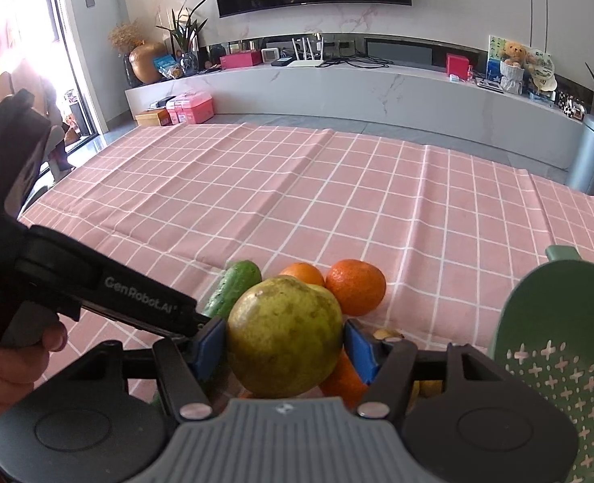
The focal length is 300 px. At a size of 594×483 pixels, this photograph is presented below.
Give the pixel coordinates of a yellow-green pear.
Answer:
(284,337)

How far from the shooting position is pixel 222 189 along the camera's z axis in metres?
0.391

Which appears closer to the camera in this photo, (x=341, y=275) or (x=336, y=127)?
(x=341, y=275)

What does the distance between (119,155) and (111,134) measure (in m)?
2.119

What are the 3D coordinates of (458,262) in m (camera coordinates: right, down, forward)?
(0.154, 0.018, 0.258)

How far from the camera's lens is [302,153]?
0.442m

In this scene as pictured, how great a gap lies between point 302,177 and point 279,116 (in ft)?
4.940

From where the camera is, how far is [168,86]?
1.905 meters

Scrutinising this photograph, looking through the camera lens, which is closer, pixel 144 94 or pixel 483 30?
pixel 483 30

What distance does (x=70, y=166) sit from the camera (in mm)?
1317

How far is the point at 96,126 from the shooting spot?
85.28 inches

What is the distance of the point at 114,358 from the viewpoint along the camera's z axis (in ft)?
0.227

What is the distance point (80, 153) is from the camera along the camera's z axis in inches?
77.76

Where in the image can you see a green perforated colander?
(552, 367)

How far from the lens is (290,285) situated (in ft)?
0.400

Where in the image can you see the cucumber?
(232,288)

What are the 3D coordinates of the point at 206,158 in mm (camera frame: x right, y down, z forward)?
(-146, -136, 466)

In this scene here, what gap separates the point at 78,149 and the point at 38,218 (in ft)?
7.640

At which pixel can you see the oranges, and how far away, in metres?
[354, 286], 0.210 metres

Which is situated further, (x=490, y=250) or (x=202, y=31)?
(x=202, y=31)

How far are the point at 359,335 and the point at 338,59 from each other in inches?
71.81
